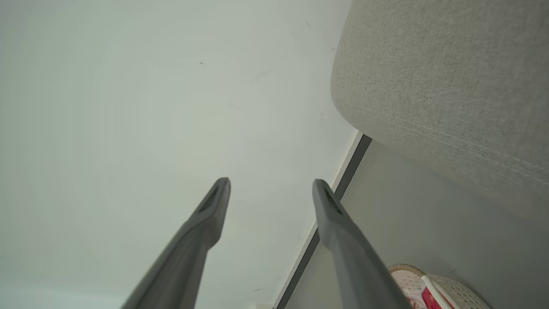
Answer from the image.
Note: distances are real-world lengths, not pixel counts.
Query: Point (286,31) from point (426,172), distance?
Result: My estimate is 520 mm.
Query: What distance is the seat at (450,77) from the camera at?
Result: 162 mm.
